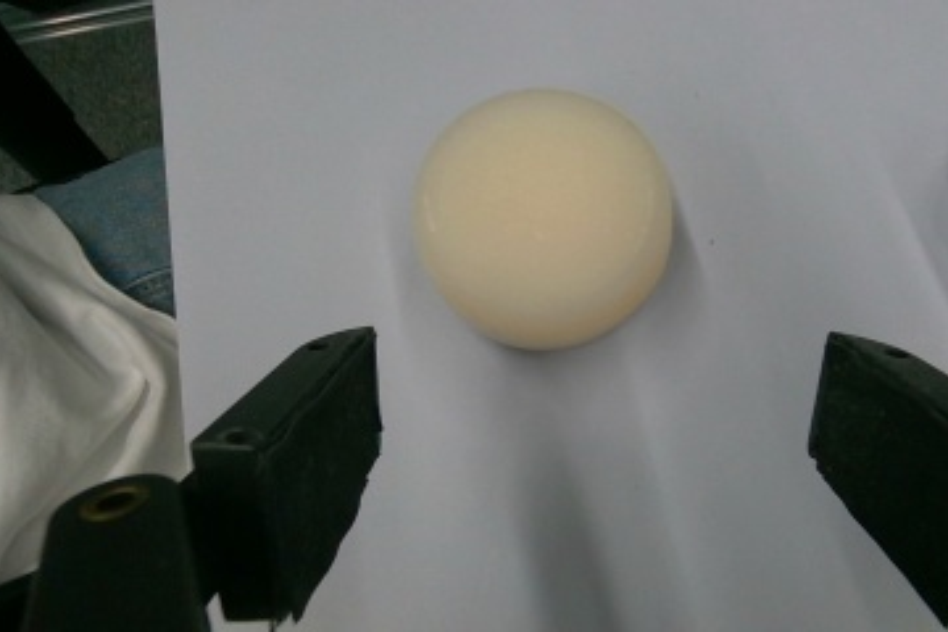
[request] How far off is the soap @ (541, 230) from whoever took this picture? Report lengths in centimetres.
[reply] Roughly 13.1 centimetres.
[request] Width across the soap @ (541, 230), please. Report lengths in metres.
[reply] Maybe 0.063 metres.
